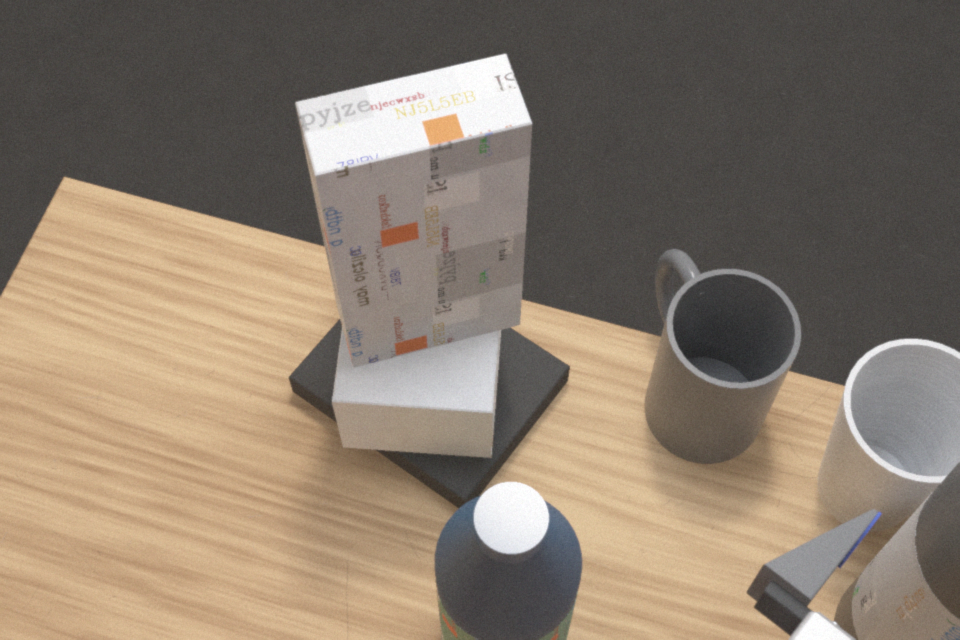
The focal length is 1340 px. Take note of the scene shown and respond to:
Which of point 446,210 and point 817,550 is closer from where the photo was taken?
point 817,550

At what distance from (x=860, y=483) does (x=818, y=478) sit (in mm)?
71

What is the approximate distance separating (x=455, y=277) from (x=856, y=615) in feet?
0.86

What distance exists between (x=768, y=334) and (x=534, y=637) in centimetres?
22.8

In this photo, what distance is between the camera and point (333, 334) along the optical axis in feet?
2.52

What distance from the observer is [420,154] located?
535 mm

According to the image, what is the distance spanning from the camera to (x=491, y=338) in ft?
2.28

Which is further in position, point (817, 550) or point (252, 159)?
point (252, 159)

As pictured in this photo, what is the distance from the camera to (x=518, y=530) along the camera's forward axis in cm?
53.4

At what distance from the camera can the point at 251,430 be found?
76.4cm

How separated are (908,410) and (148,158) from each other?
1480mm

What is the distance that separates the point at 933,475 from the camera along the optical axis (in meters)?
0.71

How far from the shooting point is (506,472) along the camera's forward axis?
29.61 inches

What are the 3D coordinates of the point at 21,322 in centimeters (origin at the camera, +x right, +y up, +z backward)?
(-27.2, -0.1, -79.5)

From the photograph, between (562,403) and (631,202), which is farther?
(631,202)

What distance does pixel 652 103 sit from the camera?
202.2cm

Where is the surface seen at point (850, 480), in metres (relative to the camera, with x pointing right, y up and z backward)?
(0.189, -0.082, -0.682)
